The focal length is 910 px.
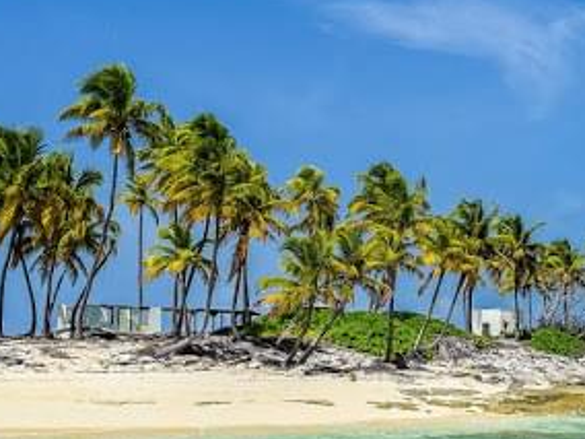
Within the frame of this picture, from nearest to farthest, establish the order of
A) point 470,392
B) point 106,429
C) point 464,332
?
point 106,429 → point 470,392 → point 464,332

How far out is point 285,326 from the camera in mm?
58909

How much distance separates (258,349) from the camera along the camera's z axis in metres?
49.4

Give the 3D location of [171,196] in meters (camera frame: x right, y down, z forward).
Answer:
(-6.40, -1.19, 49.72)

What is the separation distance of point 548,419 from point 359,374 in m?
15.5

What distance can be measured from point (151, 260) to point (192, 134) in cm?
778

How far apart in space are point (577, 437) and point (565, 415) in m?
7.17

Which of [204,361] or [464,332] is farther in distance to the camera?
[464,332]

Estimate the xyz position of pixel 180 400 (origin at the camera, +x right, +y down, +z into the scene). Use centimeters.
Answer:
(-402, 655, 3321)

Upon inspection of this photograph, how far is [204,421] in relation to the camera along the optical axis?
29519 mm

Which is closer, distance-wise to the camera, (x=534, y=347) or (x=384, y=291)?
(x=384, y=291)

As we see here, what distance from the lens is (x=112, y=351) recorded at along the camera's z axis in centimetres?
4591

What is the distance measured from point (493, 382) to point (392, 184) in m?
17.0

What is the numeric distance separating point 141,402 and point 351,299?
60.1ft

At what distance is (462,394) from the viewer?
131 ft

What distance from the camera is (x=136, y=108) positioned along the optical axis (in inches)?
2222

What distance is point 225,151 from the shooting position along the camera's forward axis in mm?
52274

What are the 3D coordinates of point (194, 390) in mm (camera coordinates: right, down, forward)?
(-3765, 6645, 35698)

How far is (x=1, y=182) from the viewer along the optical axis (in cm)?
5012

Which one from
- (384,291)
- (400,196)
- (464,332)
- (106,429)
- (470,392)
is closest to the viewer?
(106,429)

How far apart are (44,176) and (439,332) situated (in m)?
30.9

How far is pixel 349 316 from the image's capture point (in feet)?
219
